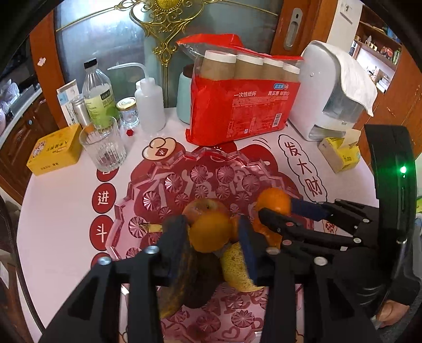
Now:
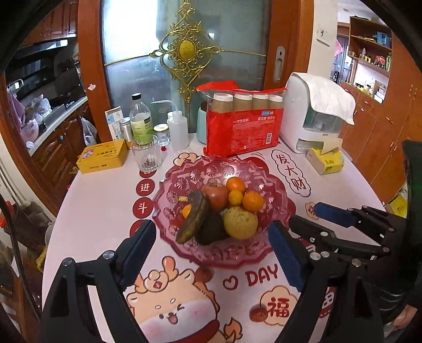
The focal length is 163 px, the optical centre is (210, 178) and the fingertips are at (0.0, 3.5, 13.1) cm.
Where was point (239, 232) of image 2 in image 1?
[246, 287]
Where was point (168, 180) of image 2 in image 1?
[129, 201]
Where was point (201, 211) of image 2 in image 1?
[187, 277]
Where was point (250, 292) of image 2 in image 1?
out of view
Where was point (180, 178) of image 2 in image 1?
[150, 191]
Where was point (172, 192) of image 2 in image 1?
[137, 219]
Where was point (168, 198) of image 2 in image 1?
[131, 230]
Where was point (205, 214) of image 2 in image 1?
[192, 278]
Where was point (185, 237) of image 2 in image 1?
[164, 316]
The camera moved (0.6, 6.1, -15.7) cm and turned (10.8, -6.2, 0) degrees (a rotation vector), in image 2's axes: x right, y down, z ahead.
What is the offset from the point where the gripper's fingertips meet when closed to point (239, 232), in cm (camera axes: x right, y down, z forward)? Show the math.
In image 1: (246, 287)
Lens distortion: too large to triangulate
Depth ≈ 28.2 cm
Right of the camera ≈ 5.3 cm
Down from the camera ≈ 9.7 cm
From the fingertips = (right, down, depth) - fingertips = (5.3, 9.7, 28.2) - (0.0, 3.5, 13.1) = (5.3, 6.2, 15.1) cm
Between the fingers? no
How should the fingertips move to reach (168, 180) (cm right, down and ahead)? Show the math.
In image 1: (129, 201)
Lens distortion: small
With the camera's turn undone = (129, 201) rotated by (-10.8, 6.2, 0) degrees = (147, 232)
Parallax in y = 232 - 180 = 52 px
Pixels from centre = 232 - 178 = 54 px
Depth = (focal length × move down - pixels from centre × move ahead) / parallax = (163 × 6.1 - 54 × (-15.7)) / 52 = (994.3 - (-847.8)) / 52 = 1842.1 / 52 = 35.4 cm
Right of the camera ≈ -9.3 cm
Down from the camera ≈ 0.4 cm
From the fingertips = (right, down, depth) - fingertips = (-9.3, 0.4, 35.4) - (0.0, 3.5, 13.1) = (-9.3, -3.1, 22.3) cm
Between the fingers? no
